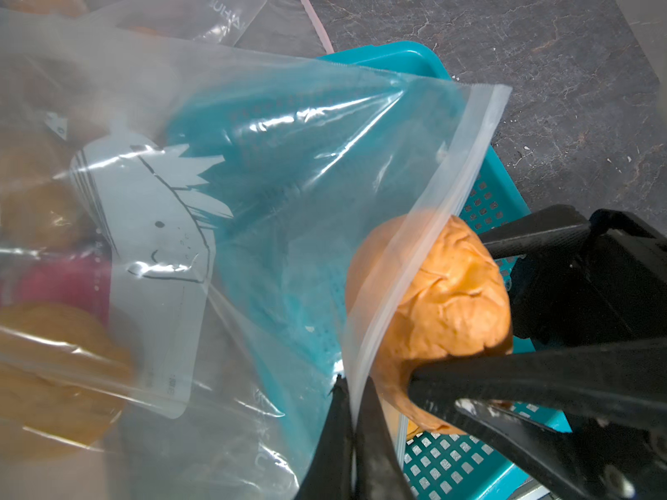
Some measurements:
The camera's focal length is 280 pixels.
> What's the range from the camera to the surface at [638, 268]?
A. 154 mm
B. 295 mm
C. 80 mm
C
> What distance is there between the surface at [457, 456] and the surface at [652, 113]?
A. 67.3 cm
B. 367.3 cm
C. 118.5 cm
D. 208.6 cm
A
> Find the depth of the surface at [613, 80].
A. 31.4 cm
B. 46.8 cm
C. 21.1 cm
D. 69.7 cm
B
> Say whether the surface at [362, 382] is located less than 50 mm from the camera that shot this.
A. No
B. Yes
A
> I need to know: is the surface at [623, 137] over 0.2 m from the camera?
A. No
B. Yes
B
